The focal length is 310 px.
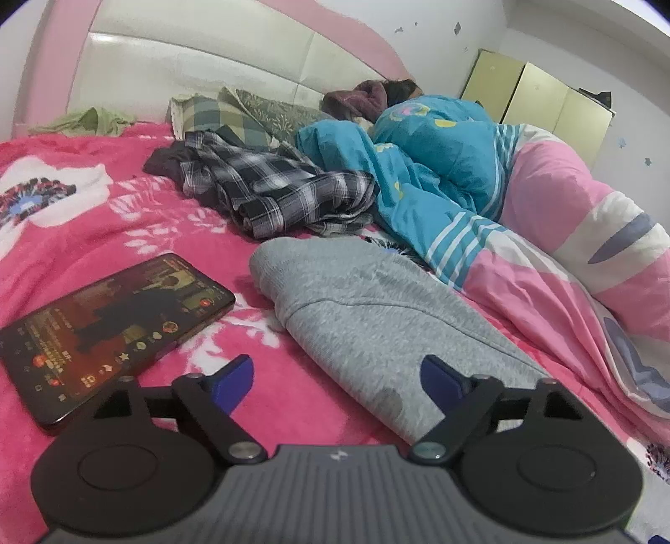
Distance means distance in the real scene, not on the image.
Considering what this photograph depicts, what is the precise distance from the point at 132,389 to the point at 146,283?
13.0cm

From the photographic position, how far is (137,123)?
0.469m

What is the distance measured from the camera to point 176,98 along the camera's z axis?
54.9 centimetres

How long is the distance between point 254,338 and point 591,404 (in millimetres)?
444

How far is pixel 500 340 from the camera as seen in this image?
304 mm

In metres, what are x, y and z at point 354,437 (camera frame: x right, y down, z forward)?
(0.010, 0.085, 0.160)

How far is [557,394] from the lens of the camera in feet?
0.252

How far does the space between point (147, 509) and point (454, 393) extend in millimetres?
110

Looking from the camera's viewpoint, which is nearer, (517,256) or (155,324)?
(155,324)

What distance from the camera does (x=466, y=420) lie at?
2.77 inches

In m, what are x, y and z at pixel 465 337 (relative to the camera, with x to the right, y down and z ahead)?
(0.125, 0.050, 0.285)

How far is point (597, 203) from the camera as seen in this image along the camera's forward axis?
359 millimetres

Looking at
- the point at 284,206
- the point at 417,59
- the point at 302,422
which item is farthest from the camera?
the point at 417,59

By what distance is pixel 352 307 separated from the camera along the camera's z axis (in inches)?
9.47

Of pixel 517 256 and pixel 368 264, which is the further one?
pixel 517 256

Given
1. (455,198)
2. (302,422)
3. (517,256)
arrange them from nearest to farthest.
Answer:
(302,422)
(517,256)
(455,198)

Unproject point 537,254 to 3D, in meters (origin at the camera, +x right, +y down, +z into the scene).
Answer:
(0.326, -0.052, 0.429)

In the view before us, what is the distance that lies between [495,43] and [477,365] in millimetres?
2759

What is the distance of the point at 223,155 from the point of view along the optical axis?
0.384 metres

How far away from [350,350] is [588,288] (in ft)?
1.450

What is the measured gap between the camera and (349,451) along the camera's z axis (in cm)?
6.1

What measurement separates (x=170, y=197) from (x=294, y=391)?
0.909 feet

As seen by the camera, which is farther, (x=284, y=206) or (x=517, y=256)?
(x=517, y=256)
